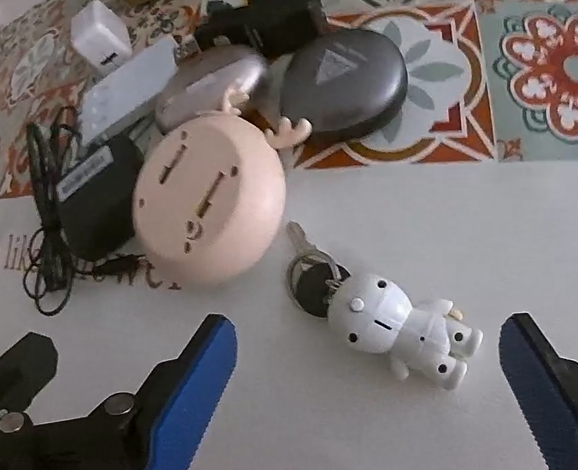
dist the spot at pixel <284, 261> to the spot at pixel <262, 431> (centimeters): 7.2
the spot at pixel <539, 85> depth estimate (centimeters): 15.2
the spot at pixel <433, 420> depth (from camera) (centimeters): 13.3
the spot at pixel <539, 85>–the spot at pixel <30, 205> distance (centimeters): 32.8
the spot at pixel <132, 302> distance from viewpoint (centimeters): 19.9
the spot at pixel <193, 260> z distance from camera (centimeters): 15.3
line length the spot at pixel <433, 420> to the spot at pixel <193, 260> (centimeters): 10.6
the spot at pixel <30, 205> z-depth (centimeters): 26.4
